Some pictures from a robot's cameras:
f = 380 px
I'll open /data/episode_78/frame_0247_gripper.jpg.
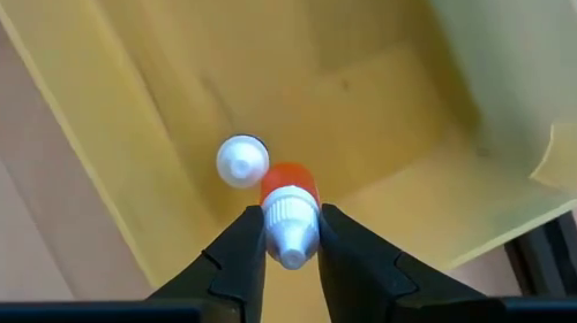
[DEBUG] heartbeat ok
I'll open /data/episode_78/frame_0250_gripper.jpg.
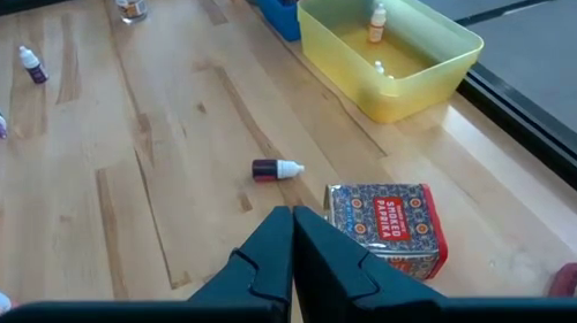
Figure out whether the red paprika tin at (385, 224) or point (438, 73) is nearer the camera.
the red paprika tin at (385, 224)
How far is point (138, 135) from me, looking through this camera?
~402 millimetres
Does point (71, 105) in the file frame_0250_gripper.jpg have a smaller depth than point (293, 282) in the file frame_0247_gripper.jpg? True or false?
false
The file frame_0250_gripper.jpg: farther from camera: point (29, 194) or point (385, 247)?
point (29, 194)
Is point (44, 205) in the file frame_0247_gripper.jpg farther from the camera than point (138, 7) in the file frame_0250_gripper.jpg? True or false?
false
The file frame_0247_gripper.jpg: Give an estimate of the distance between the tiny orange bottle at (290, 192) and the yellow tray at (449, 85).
~100 millimetres
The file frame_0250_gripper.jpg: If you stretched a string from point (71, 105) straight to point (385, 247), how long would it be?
~392 millimetres
